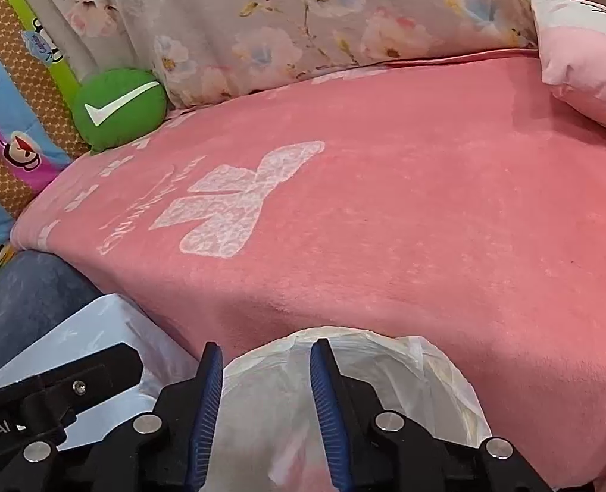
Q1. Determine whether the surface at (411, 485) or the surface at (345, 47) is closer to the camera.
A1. surface at (411, 485)

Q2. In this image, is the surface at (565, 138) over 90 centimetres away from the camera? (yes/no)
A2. No

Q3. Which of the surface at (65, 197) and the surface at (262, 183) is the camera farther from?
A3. surface at (65, 197)

